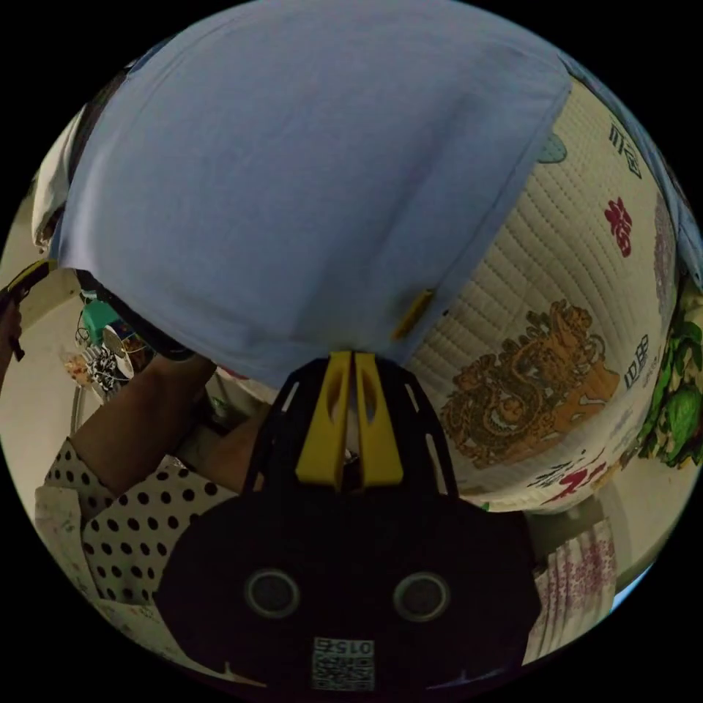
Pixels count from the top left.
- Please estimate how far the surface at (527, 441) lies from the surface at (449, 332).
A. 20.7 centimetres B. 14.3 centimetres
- B. 14.3 centimetres
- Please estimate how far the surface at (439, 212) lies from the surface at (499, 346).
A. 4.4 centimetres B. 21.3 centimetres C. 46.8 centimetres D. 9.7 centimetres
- D. 9.7 centimetres
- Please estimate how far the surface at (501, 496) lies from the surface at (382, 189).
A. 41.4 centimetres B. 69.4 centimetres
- A. 41.4 centimetres
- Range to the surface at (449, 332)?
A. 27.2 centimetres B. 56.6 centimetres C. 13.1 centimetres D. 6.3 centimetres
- C. 13.1 centimetres
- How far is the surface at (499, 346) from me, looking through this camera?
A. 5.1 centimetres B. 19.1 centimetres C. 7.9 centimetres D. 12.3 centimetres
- D. 12.3 centimetres
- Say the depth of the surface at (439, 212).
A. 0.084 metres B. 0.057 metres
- A. 0.084 metres
